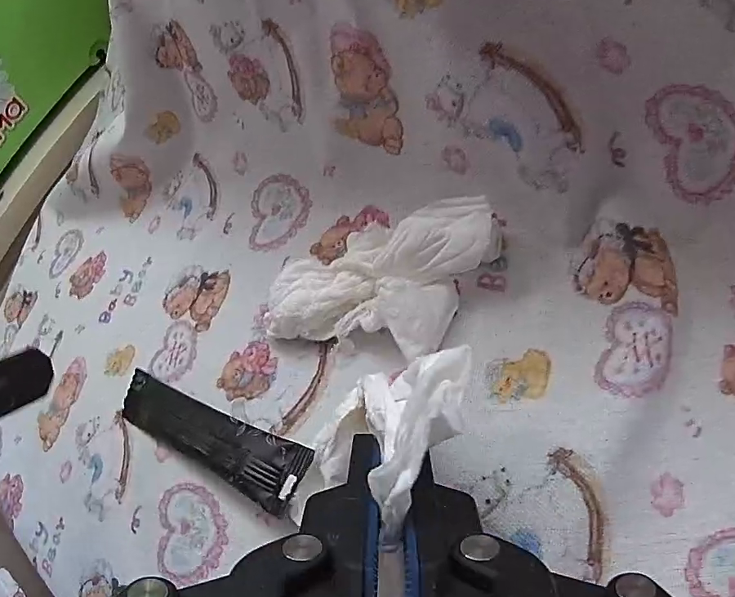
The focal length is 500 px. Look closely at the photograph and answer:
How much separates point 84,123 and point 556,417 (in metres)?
0.43

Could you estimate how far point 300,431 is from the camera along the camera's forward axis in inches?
5.93

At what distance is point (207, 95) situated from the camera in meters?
0.21

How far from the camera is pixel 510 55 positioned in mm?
120

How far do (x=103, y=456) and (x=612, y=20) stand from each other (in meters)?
0.23

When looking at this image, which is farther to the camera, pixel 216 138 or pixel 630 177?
pixel 216 138

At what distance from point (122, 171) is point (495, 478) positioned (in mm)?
239

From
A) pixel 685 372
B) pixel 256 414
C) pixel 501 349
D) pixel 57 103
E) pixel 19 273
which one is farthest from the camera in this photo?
pixel 57 103

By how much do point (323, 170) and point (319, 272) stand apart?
0.05 m

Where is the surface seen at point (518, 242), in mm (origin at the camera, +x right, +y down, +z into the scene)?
(47, -18, 152)

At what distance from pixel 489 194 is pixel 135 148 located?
0.603 ft

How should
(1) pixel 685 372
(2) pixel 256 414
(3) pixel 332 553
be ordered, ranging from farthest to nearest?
(2) pixel 256 414 → (1) pixel 685 372 → (3) pixel 332 553

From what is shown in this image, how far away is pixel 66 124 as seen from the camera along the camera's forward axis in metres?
0.36

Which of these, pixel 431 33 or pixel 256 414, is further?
pixel 256 414

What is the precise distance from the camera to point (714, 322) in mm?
116

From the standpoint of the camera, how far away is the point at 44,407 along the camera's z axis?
0.21 m

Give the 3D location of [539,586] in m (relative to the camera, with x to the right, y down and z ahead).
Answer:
(0.026, 0.044, 0.065)

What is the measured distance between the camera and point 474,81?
0.13 metres

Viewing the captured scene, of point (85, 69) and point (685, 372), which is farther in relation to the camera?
point (85, 69)

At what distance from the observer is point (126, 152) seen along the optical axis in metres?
0.23

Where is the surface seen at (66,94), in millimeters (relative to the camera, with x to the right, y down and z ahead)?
(-301, -206, 406)

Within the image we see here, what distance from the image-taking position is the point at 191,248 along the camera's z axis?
22.0cm
